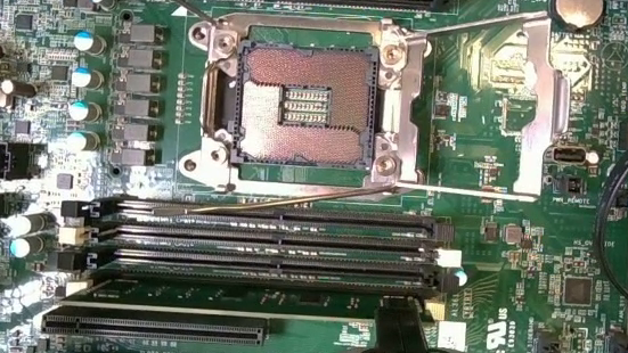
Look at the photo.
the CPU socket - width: 2.3 inches
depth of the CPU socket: 7.5 inches
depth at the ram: 6.7 inches
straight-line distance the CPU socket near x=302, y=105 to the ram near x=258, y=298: 3.1 inches
